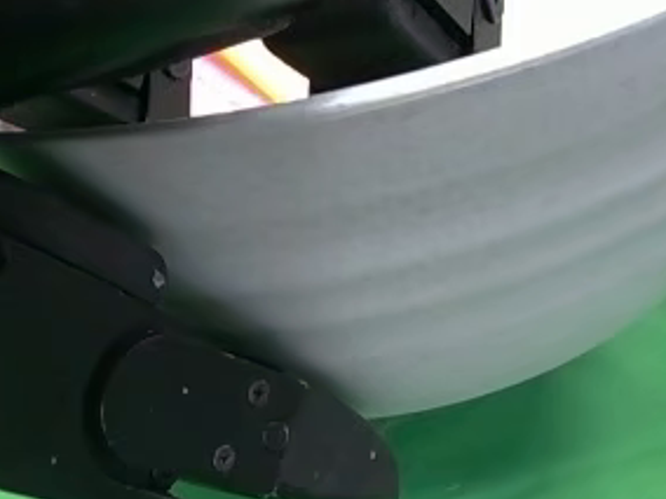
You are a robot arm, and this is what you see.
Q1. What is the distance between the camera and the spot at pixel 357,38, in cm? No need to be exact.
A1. That's 14 centimetres.

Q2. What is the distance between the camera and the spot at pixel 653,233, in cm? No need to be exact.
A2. That's 14 centimetres.

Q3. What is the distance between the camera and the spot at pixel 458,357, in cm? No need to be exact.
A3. That's 15 centimetres.

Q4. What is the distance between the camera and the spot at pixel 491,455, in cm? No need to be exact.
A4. That's 18 centimetres.

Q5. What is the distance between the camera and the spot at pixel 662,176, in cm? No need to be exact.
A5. That's 13 centimetres.

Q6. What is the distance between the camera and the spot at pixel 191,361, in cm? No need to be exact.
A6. That's 11 centimetres.

